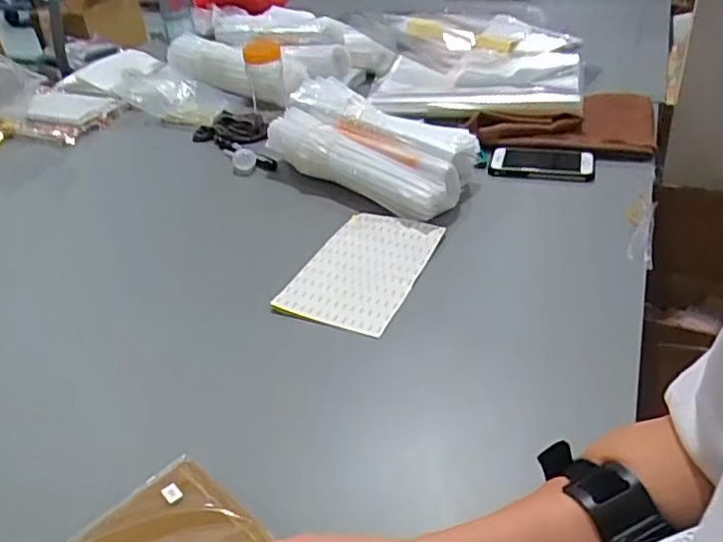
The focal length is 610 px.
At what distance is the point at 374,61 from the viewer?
112.7 cm

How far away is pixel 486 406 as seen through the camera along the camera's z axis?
0.913m

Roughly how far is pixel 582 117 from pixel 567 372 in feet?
1.249

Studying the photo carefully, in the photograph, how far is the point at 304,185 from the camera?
83.7 cm

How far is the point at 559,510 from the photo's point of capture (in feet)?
1.140

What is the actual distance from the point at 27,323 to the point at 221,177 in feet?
1.168

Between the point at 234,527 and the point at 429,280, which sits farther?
the point at 429,280

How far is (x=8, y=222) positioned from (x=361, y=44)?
2.092ft

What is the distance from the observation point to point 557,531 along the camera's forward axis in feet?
1.104

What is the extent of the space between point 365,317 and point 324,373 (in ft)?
1.013

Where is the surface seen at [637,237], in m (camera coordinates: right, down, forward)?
(0.311, -0.038, 0.691)

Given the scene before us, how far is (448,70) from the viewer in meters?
1.092

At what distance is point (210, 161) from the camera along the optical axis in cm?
90.3

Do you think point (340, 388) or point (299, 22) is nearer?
point (340, 388)

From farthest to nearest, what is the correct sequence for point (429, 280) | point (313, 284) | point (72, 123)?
point (72, 123)
point (429, 280)
point (313, 284)

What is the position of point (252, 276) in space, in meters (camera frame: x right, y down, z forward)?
(-0.159, 0.008, 0.895)

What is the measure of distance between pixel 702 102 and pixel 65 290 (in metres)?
1.012

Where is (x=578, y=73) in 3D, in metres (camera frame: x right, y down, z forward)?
(0.389, -0.355, 1.101)

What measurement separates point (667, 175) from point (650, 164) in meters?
0.171

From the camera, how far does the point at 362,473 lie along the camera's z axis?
975 millimetres

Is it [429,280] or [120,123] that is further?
[120,123]

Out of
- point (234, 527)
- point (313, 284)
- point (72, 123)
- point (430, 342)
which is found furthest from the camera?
point (72, 123)

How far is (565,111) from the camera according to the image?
3.045 feet
